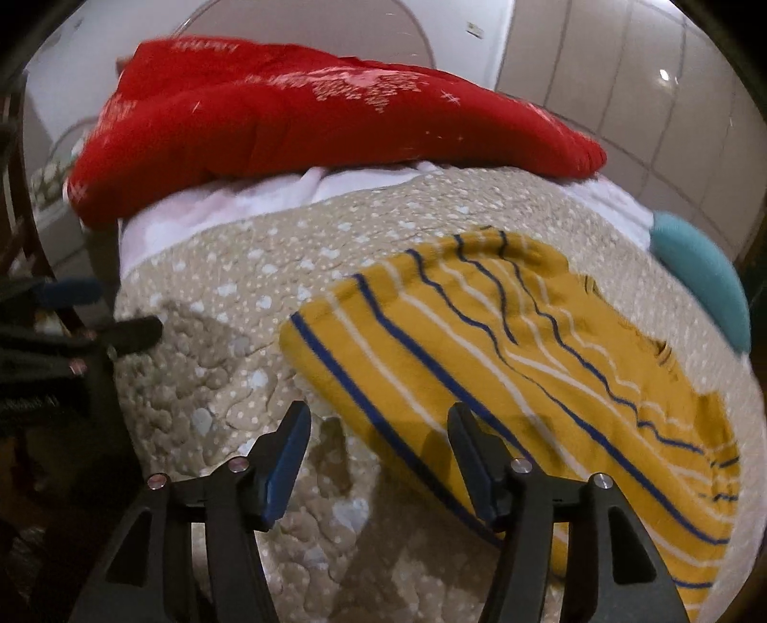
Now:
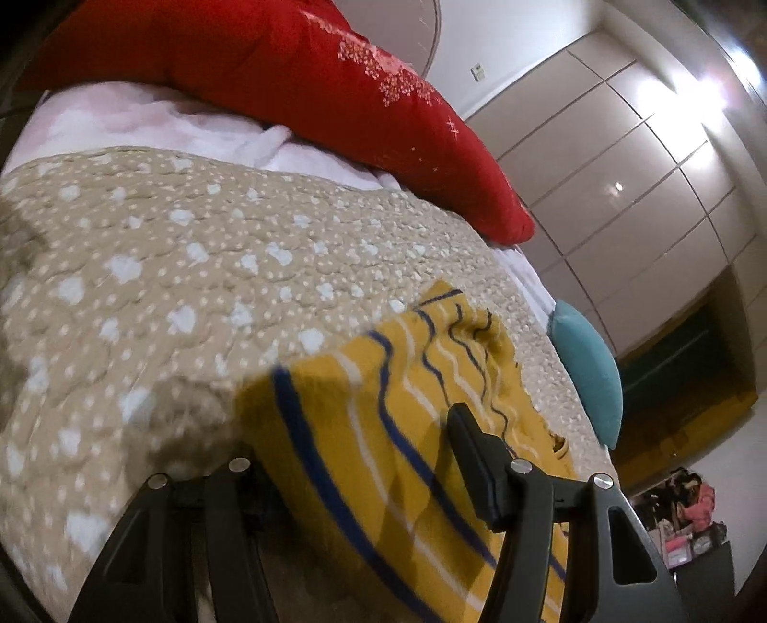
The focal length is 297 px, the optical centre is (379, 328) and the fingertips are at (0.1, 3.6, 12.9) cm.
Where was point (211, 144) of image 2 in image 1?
[264, 204]
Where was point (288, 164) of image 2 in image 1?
[328, 192]
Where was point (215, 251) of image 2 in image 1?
[282, 265]
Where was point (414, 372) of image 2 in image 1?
[414, 289]
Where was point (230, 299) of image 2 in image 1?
[295, 287]
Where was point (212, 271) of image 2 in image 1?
[281, 275]
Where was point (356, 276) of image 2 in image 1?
[397, 248]
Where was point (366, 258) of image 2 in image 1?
[405, 232]
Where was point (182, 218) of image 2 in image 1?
[256, 254]
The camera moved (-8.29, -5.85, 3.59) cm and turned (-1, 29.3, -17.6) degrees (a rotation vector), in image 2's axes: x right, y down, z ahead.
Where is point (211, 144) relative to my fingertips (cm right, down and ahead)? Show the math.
In image 1: (264, 204)
Lens distortion: too large to triangulate
Depth ≈ 19.5 cm
Right of the camera ≈ -15.1 cm
Down from the camera ≈ -16.5 cm
Offset = (right, down, depth) - fingertips = (-15.1, -16.5, 19.5) - (0.1, 3.6, 12.9) = (-15.2, -20.1, 6.6) cm
Between the fingers? no
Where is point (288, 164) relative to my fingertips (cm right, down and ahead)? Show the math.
In image 1: (328, 192)
Lens distortion: too large to triangulate
Depth ≈ 26.2 cm
Right of the camera ≈ -9.4 cm
Down from the camera ≈ -16.9 cm
Offset = (right, down, depth) - fingertips = (-9.4, -16.9, 26.2) - (0.1, 3.6, 12.9) = (-9.5, -20.5, 13.3) cm
Between the fingers? no
